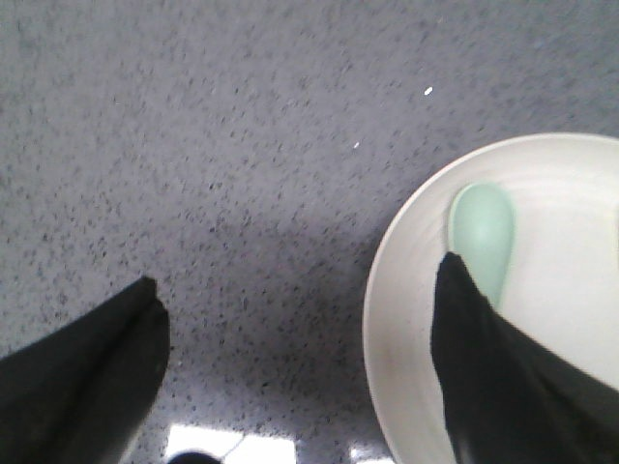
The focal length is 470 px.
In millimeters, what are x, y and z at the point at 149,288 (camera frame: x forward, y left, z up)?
(100, 34, -16)

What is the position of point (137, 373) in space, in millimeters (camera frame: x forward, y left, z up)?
(91, 33, -31)

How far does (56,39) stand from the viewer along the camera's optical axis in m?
0.331

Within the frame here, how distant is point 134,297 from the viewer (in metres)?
0.095

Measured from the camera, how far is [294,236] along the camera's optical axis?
10.88 inches

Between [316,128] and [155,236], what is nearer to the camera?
[155,236]

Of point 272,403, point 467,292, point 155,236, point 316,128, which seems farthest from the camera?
point 316,128

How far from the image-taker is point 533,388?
7.1cm

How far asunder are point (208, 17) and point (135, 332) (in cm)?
29.2

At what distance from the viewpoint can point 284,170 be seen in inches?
11.44

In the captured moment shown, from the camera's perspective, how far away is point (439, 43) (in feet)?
1.047

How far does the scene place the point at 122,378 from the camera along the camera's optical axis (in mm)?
86

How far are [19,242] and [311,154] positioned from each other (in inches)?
7.09

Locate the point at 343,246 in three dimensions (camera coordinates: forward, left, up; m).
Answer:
(0.274, -0.019, -0.021)

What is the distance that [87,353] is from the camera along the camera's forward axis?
77mm

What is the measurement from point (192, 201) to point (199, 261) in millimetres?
38

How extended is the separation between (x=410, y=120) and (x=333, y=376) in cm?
16.1

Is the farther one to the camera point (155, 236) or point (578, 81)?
point (578, 81)

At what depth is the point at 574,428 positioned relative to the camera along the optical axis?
65 millimetres

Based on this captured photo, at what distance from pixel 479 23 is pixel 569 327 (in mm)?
202

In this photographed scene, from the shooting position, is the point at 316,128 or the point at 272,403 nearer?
the point at 272,403

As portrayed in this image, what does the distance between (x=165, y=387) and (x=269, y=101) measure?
18.0cm

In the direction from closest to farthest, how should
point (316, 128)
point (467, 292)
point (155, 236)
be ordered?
point (467, 292), point (155, 236), point (316, 128)
